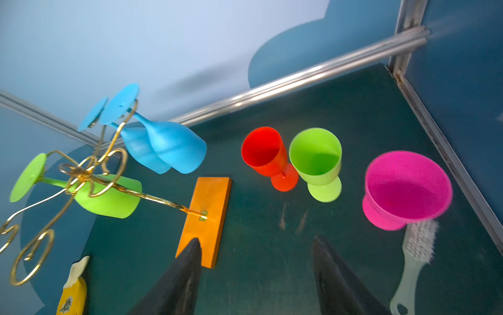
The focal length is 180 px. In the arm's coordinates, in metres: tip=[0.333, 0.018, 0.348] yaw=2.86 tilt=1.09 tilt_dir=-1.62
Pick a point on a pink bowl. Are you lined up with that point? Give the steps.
Pink bowl: at (407, 184)
Spot straight below the gripper: (320, 265)
Error right in the image ~ 0.148 m
Error up in the image ~ 0.086 m
Image right, in the arm's axes = (cos(yaw), sin(yaw)) = (cos(2.86), sin(2.86)) = (-0.961, 0.278)
Image up, in the arm's axes = (-sin(yaw), cos(yaw)) = (-0.278, -0.961)
Move = error right * image right + error up * image up = 0.148 * (-0.961, 0.278) + 0.086 * (-0.278, -0.961) = (-0.166, -0.042) m
New position = tip + move = (0.333, 0.018) + (-0.166, -0.042) = (0.167, -0.024) m
Length of the move = sqrt((-0.166)**2 + (-0.042)**2) = 0.171 m
Lined up (within 0.02 m)? 0.171 >= 0.02, so no
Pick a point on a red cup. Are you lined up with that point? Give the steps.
Red cup: at (264, 154)
Spot straight below the gripper: (320, 265)
Error right in the image ~ -0.074 m
Error up in the image ~ 0.198 m
Image right, in the arm's axes = (cos(yaw), sin(yaw)) = (cos(2.86), sin(2.86)) = (-0.961, 0.278)
Image up, in the arm's axes = (-sin(yaw), cos(yaw)) = (-0.278, -0.961)
Move = error right * image right + error up * image up = -0.074 * (-0.961, 0.278) + 0.198 * (-0.278, -0.961) = (0.016, -0.211) m
New position = tip + move = (0.333, 0.018) + (0.016, -0.211) = (0.349, -0.193) m
Length of the move = sqrt(0.016**2 + (-0.211)**2) = 0.212 m
Lined up (within 0.02 m)? 0.212 >= 0.02, so no
